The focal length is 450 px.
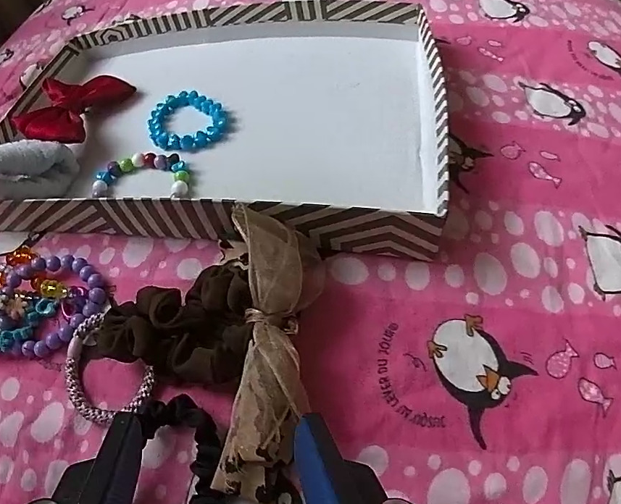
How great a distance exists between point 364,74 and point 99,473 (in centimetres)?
31.1

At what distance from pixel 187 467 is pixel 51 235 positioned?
7.05 inches

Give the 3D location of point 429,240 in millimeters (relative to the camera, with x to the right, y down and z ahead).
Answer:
(56, -6, 206)

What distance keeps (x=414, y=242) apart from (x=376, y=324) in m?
0.04

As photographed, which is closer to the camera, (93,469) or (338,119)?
(93,469)

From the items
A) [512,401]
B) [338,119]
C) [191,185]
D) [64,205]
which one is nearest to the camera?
[512,401]

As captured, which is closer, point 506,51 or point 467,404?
point 467,404

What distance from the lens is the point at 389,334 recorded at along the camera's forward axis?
202 mm

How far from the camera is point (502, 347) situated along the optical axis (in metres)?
0.19

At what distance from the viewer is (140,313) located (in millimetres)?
196

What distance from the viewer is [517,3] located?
1.182 ft

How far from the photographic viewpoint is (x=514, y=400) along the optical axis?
0.583 feet

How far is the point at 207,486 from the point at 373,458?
69 millimetres

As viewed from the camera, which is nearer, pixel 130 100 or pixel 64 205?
pixel 64 205

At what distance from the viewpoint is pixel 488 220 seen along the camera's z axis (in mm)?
236

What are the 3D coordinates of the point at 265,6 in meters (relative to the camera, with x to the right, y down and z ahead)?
(-0.026, -0.208, 0.336)

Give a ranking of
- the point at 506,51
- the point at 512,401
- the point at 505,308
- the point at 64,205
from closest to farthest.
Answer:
the point at 512,401, the point at 505,308, the point at 64,205, the point at 506,51

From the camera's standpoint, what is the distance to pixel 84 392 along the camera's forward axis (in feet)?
0.63

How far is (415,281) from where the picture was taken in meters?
0.22

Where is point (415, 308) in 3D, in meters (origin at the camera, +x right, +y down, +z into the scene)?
(0.051, 0.025, 0.209)

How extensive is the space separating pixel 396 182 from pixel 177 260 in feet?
0.43

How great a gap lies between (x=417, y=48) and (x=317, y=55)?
8.2cm

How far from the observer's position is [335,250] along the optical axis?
23.0cm
